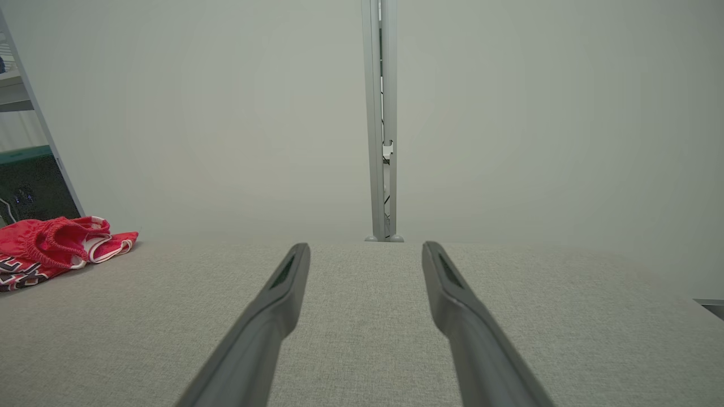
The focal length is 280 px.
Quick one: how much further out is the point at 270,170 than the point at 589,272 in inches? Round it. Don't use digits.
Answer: fifteen inches
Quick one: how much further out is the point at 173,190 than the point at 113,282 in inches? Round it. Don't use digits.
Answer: seventeen inches
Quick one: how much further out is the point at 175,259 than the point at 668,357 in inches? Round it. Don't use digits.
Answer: nine inches
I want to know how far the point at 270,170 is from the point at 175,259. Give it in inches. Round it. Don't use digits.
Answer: fourteen inches
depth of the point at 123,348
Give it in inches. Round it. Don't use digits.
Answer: eleven inches
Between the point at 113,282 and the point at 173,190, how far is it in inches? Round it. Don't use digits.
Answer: twenty inches
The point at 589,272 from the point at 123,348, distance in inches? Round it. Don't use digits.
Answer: twenty-two inches
